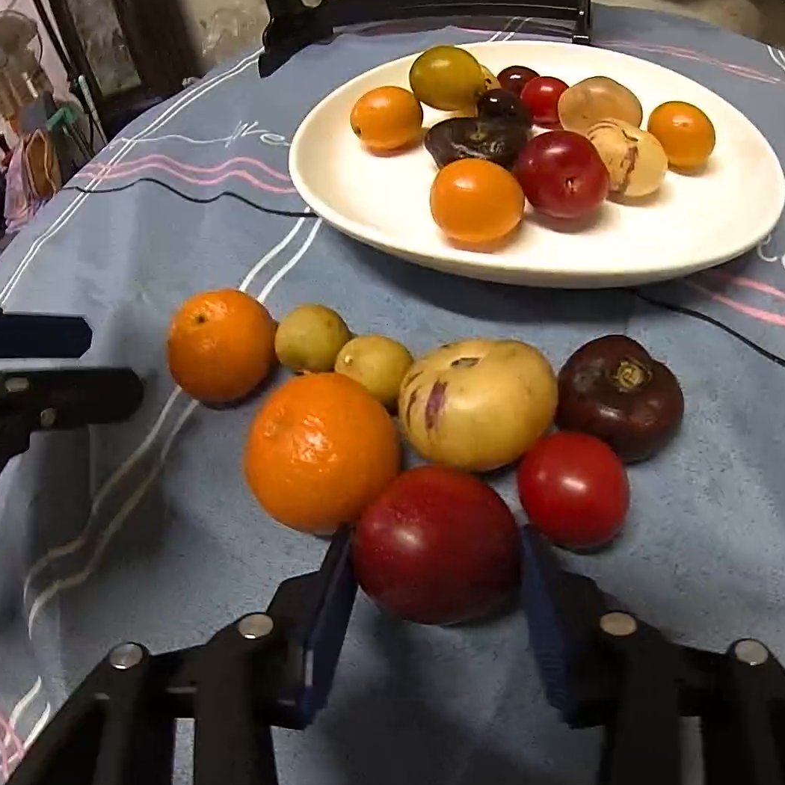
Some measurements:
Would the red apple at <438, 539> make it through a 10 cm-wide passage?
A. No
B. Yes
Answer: B
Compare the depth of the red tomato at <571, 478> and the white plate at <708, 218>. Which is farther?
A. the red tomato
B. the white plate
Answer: B
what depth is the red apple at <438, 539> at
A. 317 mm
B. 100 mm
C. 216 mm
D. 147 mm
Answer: B
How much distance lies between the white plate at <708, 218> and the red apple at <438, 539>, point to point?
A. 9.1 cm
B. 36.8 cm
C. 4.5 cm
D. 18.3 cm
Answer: D
